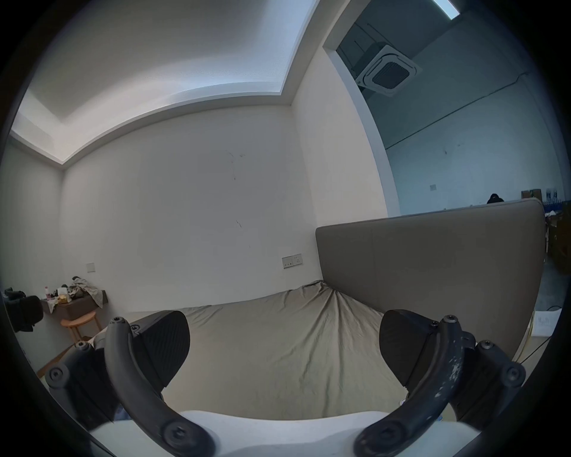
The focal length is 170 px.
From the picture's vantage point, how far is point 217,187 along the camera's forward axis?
4.370ft

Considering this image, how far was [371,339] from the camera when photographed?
57.1 cm

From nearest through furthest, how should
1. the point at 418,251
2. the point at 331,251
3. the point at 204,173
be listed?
the point at 418,251, the point at 331,251, the point at 204,173

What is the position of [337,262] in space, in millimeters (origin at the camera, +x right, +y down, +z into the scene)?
(367, 241, 1143)

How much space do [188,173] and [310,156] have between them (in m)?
1.085

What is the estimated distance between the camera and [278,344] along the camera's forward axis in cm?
68.7

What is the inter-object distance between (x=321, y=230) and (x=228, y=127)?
1.288 metres

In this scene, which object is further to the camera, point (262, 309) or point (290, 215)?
point (290, 215)

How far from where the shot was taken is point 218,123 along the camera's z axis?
1.351 m

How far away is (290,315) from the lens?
961 mm

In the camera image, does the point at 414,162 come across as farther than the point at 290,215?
Yes

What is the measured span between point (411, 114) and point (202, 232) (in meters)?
5.865

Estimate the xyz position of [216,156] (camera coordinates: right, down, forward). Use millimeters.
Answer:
(-620, -644, 1339)

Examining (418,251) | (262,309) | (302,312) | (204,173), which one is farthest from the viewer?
(204,173)

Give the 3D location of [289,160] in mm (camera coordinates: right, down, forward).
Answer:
(34, -639, 1490)

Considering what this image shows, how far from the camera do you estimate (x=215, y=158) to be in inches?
52.65

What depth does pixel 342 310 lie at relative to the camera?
88.8cm

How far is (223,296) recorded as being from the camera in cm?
129.3

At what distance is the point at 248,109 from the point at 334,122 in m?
0.997

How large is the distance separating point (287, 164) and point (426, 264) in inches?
52.90

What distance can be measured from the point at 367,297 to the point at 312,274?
0.680 meters

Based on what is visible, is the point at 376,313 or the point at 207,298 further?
the point at 207,298

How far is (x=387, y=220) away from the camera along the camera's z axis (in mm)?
657
